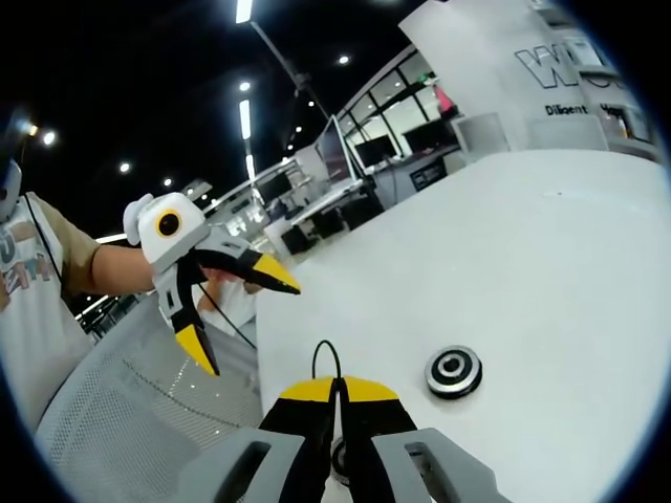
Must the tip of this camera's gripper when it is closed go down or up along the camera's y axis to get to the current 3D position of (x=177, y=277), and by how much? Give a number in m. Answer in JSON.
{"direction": "up", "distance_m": 0.051}

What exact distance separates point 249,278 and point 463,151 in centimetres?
169.3

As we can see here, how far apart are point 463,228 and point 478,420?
308 millimetres

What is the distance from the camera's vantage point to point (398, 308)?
0.816 feet

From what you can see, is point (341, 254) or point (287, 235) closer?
point (341, 254)

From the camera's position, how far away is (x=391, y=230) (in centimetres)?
48.4

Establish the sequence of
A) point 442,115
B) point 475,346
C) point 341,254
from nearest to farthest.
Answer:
point 475,346 < point 341,254 < point 442,115

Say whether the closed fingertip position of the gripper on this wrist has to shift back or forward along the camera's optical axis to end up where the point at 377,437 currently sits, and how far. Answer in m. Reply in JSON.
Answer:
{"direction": "back", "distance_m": 0.074}

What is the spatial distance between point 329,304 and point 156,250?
0.806 ft

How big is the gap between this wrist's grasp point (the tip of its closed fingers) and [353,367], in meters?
0.087

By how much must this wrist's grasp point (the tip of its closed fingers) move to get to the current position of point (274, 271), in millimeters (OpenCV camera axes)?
(-60, -57, 62)

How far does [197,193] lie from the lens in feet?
11.324

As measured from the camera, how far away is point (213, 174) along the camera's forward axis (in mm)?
3368

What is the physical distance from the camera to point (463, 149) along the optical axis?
1261 millimetres

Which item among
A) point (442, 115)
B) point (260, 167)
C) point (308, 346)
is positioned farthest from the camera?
point (260, 167)

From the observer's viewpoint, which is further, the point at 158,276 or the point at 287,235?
the point at 287,235

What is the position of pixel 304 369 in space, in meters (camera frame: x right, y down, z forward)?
(-0.038, 0.116, 0.229)

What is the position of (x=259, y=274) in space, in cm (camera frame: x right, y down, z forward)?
(-7.1, 0.7, 19.0)

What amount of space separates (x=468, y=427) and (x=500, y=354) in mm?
64

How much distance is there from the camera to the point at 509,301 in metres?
0.167

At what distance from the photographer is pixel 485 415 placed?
0.324 ft

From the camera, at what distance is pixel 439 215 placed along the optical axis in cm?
42.8

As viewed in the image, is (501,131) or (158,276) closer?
(158,276)

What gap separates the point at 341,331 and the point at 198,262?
0.186 m

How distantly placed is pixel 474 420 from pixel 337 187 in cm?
81.1

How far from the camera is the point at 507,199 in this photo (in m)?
0.335

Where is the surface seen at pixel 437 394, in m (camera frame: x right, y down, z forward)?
(0.070, 0.091, 0.126)
